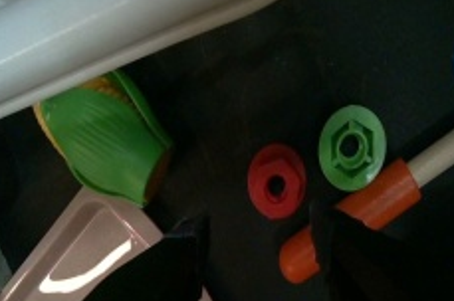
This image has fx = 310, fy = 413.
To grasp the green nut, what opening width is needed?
I'd put it at 34 millimeters.
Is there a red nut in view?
yep
